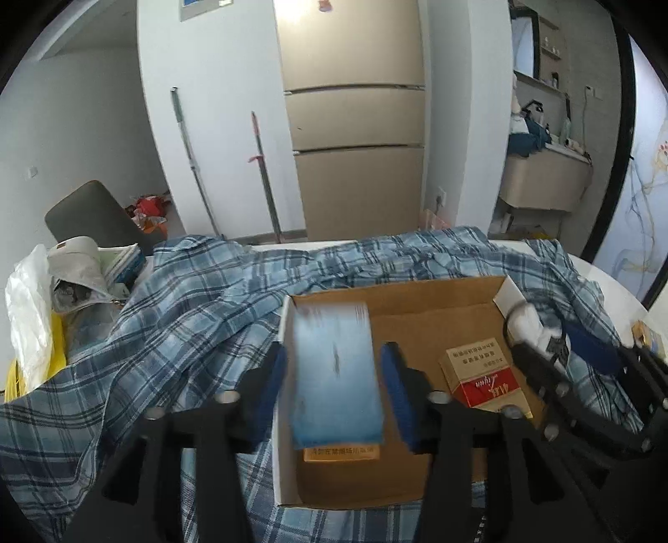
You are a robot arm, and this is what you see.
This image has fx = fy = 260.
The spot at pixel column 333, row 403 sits ninety-eight millimetres from the camera.
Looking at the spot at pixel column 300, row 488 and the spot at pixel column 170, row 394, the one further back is the spot at pixel column 170, row 394.
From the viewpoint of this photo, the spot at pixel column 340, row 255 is three hundred twenty-nine millimetres away.
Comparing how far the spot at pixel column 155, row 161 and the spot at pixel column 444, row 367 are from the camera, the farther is the spot at pixel column 155, row 161.
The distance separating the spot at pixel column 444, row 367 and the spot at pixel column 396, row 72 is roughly nine hundred sixty-six millimetres.
